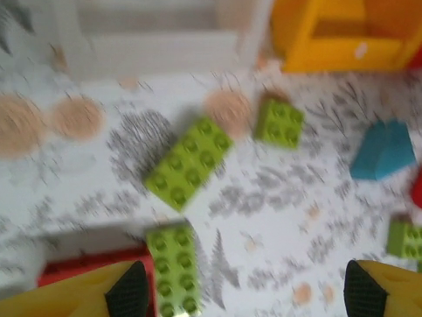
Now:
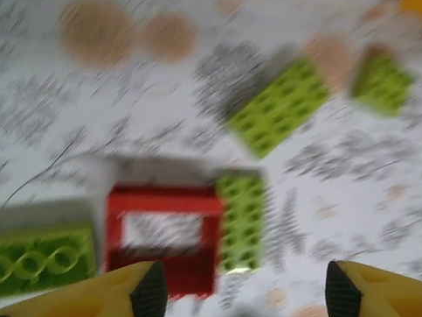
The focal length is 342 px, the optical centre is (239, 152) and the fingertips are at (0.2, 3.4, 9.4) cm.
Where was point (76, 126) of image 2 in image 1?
out of view
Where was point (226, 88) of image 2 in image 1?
[138, 153]
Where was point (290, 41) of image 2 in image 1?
[190, 104]
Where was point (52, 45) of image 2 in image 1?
out of view
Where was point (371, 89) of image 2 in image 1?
[268, 132]
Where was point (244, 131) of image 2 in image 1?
[161, 189]
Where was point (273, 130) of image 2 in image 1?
[187, 184]
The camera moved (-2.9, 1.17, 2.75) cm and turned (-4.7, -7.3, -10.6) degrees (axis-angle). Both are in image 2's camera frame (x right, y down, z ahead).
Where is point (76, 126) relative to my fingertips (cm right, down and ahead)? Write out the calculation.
Match in image 1: out of view, so can't triangulate
Estimated depth ≈ 19.9 cm
Right of the camera = (x - centre x) * depth / focal length = (76 - 239) * 19.9 / 342 = -9.5 cm
Down from the camera = (y - centre y) * depth / focal length = (126 - 152) * 19.9 / 342 = -1.5 cm
From the fingertips = (right, down, depth) - fingertips = (-9.5, -1.5, 19.9) - (0.2, 3.4, 9.4) = (-9.7, -4.9, 10.5) cm
Would closing now pinch that exact spot? no
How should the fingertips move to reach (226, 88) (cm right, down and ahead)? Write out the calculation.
Match in image 1: (138, 153)
Lens distortion: small
Corrected for the turn = (138, 153) rotated by (4.7, 7.3, 10.6) degrees = (187, 111)
Disparity in x = 187 - 226 = -39 px
Pixels from centre = 187 - 239 = -52 px
Depth = (focal length * move right - pixels from centre * move ahead) / disparity = (342 * (-2.9) - (-52) * 2.75) / (-39) = (-991.8 - (-143)) / (-39) = -848.8 / (-39) = 21.8 cm
Right of the camera = (x - centre x) * depth / focal length = (226 - 239) * 21.8 / 342 = -0.8 cm
Down from the camera = (y - centre y) * depth / focal length = (88 - 152) * 21.8 / 342 = -4.1 cm
From the fingertips = (right, down, depth) - fingertips = (-0.8, -4.1, 21.8) - (0.2, 3.4, 9.4) = (-1.0, -7.5, 12.4) cm
Would closing now pinch that exact spot? no
